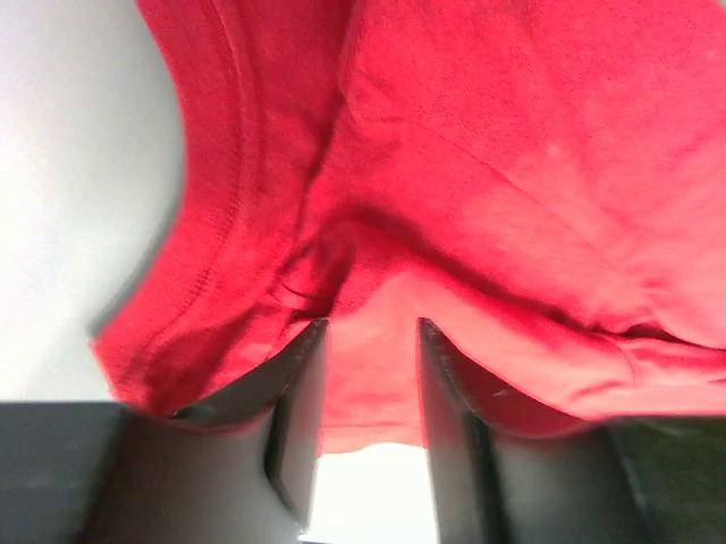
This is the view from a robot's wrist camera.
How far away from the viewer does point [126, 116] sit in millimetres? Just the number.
131
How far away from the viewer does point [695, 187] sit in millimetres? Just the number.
189
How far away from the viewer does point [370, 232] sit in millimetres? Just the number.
166
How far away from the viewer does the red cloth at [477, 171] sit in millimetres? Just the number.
162
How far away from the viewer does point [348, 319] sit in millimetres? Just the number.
168
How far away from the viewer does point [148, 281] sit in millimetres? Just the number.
167
